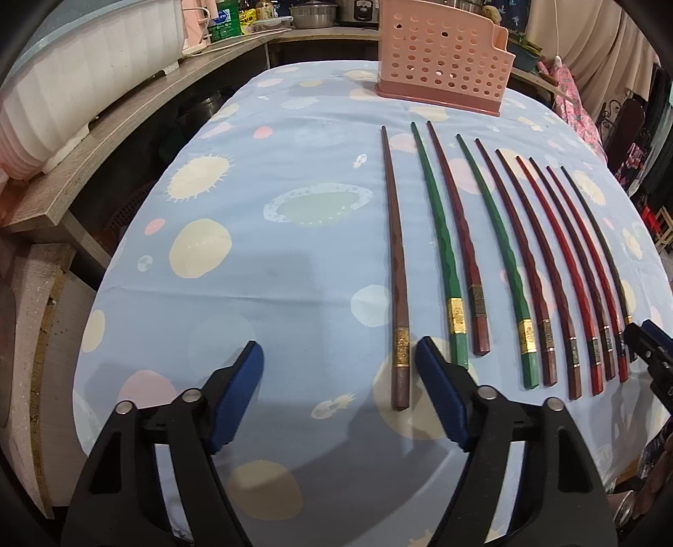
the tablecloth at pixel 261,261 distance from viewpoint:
148 mm
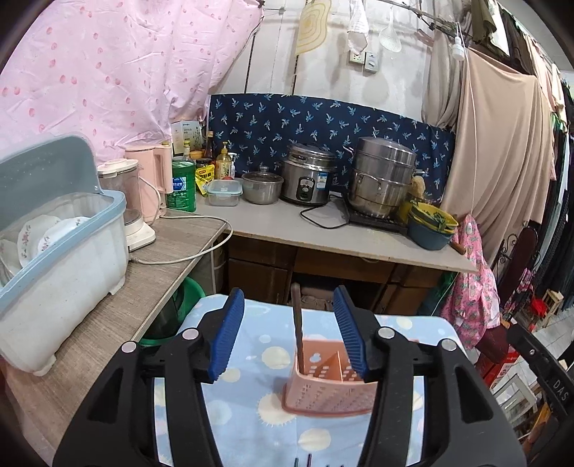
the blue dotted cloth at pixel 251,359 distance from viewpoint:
359 mm
